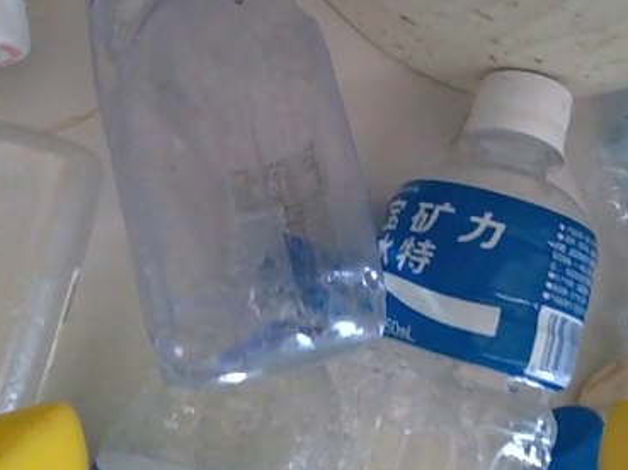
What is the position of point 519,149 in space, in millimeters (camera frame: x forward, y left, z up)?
(195, -61, 25)

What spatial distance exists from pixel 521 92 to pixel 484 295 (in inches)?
2.60

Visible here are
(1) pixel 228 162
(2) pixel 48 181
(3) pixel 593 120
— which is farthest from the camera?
(3) pixel 593 120

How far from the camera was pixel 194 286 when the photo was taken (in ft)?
0.434

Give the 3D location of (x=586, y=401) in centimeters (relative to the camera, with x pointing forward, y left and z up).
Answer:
(24.1, -9.8, -5.9)

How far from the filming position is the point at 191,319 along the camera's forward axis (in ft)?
0.436

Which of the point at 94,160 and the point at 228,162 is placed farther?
the point at 94,160

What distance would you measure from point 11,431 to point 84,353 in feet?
0.380

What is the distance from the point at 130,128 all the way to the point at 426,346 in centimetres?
9.2

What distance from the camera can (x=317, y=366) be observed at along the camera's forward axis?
0.594 ft

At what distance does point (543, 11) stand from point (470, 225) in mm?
58

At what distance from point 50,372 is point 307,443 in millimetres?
77

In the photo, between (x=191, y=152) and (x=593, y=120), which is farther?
(x=593, y=120)

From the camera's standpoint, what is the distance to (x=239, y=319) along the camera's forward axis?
12.9cm

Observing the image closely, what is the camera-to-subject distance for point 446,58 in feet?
0.697

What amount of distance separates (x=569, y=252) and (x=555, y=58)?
0.056 metres

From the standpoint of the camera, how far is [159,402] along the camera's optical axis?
0.169 meters

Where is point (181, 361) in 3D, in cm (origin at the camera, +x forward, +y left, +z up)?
(13.6, 2.6, -2.5)

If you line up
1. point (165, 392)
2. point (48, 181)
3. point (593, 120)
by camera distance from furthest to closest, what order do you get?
1. point (593, 120)
2. point (48, 181)
3. point (165, 392)

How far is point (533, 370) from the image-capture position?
0.174 m

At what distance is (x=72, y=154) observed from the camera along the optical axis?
196mm

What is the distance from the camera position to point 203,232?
13.1 cm

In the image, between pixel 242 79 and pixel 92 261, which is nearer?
pixel 242 79
